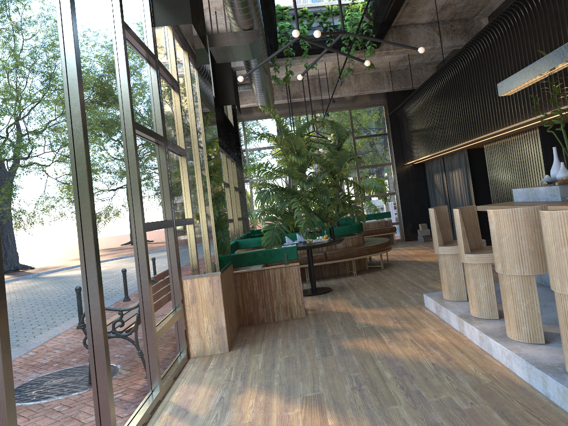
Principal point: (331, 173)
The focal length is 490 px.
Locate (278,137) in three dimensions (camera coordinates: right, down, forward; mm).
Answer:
(-1005, -680, 9367)

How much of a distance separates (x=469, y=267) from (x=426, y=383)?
1.28 meters

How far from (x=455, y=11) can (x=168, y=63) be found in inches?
232

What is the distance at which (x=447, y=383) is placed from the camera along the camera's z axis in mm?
3352

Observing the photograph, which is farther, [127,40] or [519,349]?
[127,40]

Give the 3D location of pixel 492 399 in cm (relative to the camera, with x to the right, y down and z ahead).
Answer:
(99, 139, 302)

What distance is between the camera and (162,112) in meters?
4.86

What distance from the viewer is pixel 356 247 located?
27.9ft

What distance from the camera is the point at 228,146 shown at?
8.87m

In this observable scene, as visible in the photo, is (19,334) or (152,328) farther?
(152,328)

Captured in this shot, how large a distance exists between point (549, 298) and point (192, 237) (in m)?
3.50

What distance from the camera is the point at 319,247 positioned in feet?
22.8

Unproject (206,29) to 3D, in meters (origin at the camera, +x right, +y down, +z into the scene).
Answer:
(-2.09, -2.42, 8.26)

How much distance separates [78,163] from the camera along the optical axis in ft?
9.34

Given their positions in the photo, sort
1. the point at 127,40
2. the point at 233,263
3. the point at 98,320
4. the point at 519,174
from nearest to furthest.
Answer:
the point at 98,320 < the point at 127,40 < the point at 233,263 < the point at 519,174

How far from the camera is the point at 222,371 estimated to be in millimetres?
4220

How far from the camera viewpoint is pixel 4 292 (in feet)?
6.29

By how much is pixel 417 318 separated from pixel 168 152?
305 centimetres

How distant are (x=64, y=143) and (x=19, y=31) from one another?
0.63 m

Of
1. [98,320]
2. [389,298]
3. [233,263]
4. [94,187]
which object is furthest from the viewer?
[389,298]

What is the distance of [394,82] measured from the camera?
12.7m

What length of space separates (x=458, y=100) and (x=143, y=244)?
655 cm

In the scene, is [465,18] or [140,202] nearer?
[140,202]
